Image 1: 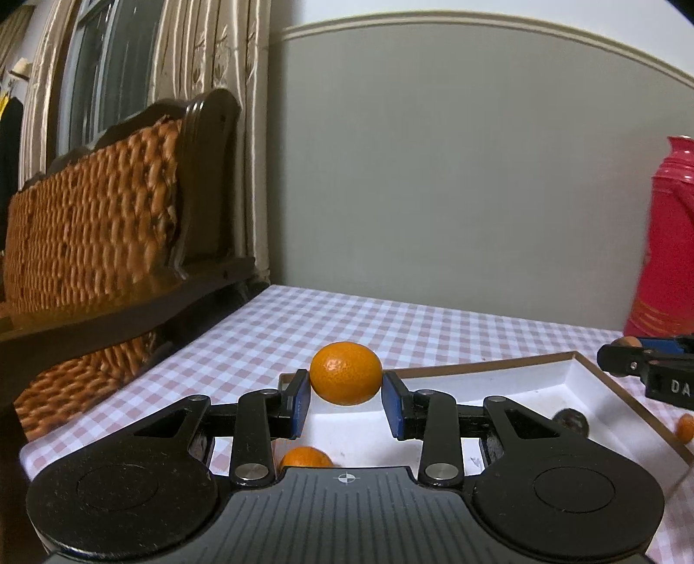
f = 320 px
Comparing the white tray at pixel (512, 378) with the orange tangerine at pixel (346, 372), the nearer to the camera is the orange tangerine.
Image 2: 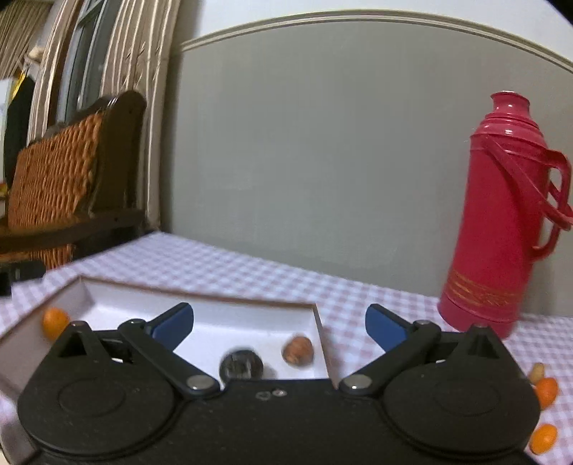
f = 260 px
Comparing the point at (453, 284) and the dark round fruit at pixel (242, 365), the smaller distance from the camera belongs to the dark round fruit at pixel (242, 365).
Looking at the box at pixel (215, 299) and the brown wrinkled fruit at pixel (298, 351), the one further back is the box.
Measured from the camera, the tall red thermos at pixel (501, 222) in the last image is 259mm away.
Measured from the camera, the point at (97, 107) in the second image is 612mm away.
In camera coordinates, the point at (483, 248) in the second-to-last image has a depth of 529mm.
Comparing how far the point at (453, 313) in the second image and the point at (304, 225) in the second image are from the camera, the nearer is the point at (453, 313) in the second image.
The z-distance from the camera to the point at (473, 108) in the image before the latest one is 456mm.
